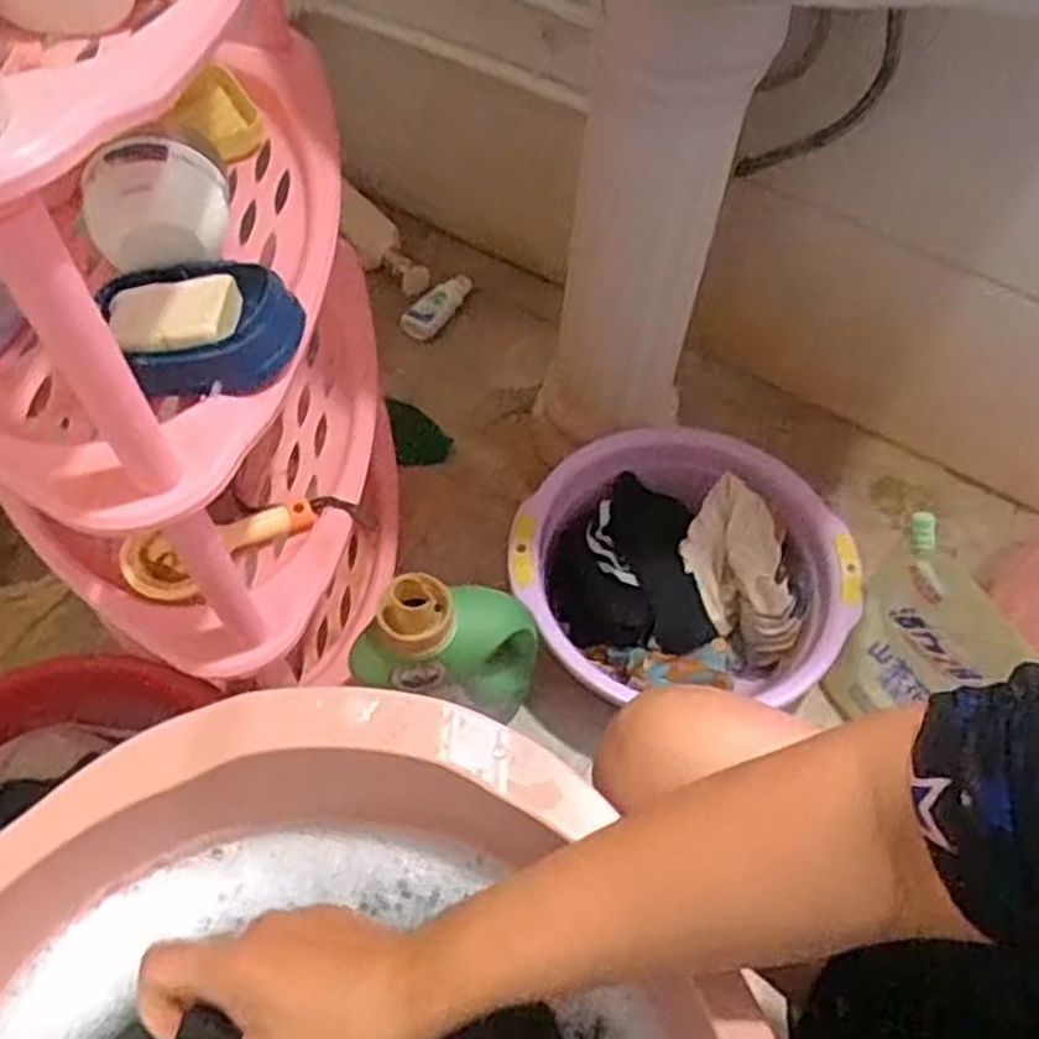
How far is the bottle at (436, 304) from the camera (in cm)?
123.5
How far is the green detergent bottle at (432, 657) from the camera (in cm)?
82.4
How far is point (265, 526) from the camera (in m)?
0.692
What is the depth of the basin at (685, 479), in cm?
97.3
